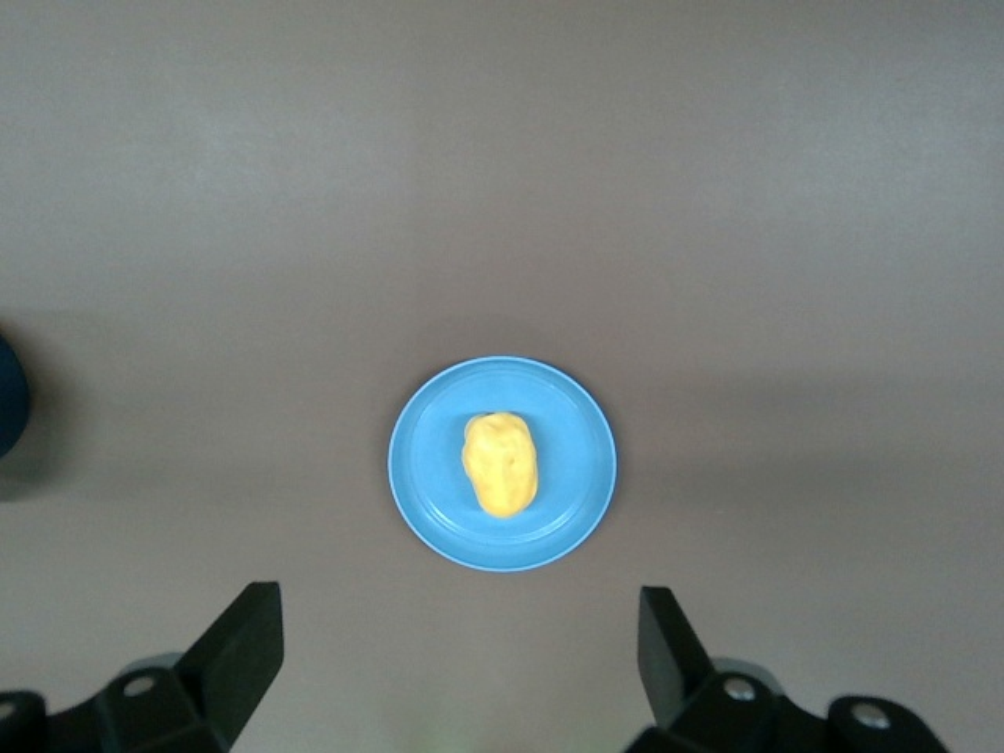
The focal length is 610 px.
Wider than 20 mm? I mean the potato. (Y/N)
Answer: Y.
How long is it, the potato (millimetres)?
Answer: 86
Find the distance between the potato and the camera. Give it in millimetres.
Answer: 493
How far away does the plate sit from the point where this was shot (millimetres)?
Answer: 546
